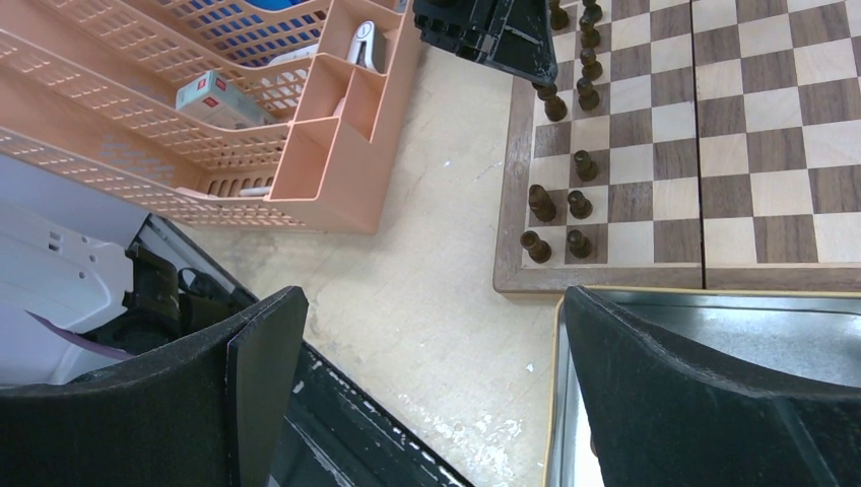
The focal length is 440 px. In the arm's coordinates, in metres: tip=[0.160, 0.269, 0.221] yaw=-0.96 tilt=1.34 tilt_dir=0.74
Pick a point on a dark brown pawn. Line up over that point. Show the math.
Dark brown pawn: at (536, 248)
Going straight down, the gripper lands at: (555, 361)
Error right in the picture ≈ -0.006 m
Error up in the picture ≈ 0.080 m
Picture right, in the arm's axes = (cos(yaw), sin(yaw)) = (cos(-0.96), sin(-0.96)) = (0.574, -0.819)
Picture up, in the arm's axes = (-sin(yaw), cos(yaw)) = (0.819, 0.574)
Move = error right × picture right + error up × picture up = -0.006 × (0.574, -0.819) + 0.080 × (0.819, 0.574) = (0.062, 0.051) m
Target = tip + move = (0.160, 0.269) + (0.062, 0.051) = (0.222, 0.320) m
Distance to move = √(0.062² + 0.051²) = 0.080 m
Lined up already (within 0.02 m)? 0.080 ≥ 0.02, so no
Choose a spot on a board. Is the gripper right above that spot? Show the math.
Board: at (727, 213)
Going straight down, the gripper lands at: (555, 361)
Error right in the picture ≈ 0.114 m
Error up in the picture ≈ 0.088 m
Picture right, in the arm's axes = (cos(yaw), sin(yaw)) = (cos(-0.96), sin(-0.96)) = (0.574, -0.819)
Picture up, in the arm's axes = (-sin(yaw), cos(yaw)) = (0.819, 0.574)
Move = error right × picture right + error up × picture up = 0.114 × (0.574, -0.819) + 0.088 × (0.819, 0.574) = (0.138, -0.043) m
Target = tip + move = (0.160, 0.269) + (0.138, -0.043) = (0.298, 0.226) m
Distance to move = √(0.138² + (-0.043)²) = 0.145 m
Lined up (within 0.02 m)? 0.145 ≥ 0.02, so no
